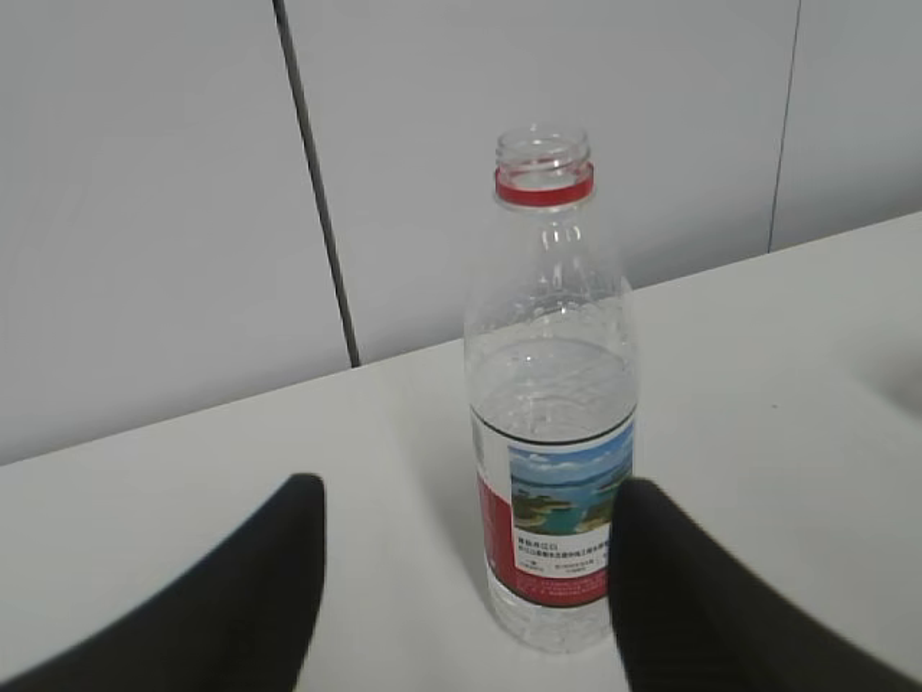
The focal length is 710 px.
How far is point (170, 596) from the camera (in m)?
0.081
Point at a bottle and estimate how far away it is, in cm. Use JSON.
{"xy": [549, 345], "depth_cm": 24.2}
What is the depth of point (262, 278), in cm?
49.1
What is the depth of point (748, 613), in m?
0.080
